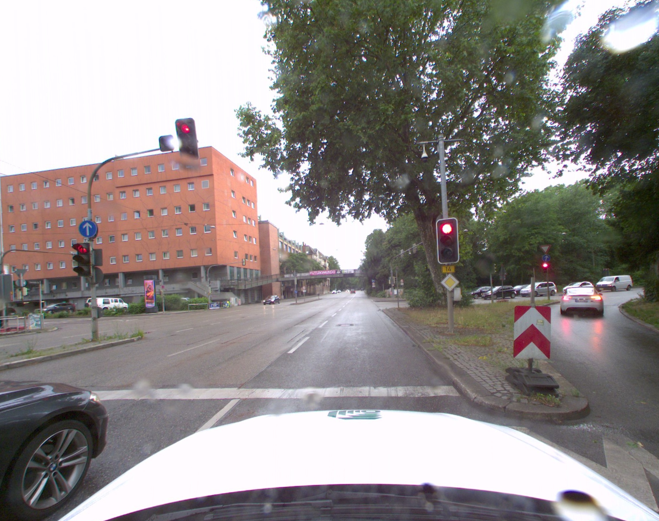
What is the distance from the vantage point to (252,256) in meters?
71.4

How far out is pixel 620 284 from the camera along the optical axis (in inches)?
1506

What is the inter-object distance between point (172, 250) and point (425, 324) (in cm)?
5767

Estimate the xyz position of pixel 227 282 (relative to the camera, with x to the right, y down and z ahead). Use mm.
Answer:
(-18652, 4121, 60494)

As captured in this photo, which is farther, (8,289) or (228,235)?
(228,235)

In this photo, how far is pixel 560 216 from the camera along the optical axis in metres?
55.9

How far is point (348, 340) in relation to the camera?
959 cm

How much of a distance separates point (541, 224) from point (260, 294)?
56.8 m

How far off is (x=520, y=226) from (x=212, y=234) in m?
53.1

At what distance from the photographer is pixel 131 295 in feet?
200

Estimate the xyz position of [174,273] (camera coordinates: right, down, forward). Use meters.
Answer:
(-28.99, 2.59, 62.93)

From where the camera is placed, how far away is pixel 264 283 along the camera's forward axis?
6785 cm

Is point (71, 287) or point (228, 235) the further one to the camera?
point (71, 287)

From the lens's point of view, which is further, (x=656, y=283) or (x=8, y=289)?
(x=8, y=289)

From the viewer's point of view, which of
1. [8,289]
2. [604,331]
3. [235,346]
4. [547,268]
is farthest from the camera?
[547,268]

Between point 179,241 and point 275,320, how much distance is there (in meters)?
47.5

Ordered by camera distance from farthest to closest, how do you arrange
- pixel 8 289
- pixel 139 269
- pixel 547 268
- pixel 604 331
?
pixel 139 269
pixel 547 268
pixel 8 289
pixel 604 331

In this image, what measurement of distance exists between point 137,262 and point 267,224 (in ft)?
96.1

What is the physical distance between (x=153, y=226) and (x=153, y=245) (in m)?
3.51

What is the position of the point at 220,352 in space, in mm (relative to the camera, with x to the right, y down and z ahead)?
(-2793, 2382, 8374)

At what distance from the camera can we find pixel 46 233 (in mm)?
66292

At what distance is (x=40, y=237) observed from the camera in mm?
66654

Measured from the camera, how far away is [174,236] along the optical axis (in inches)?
2368
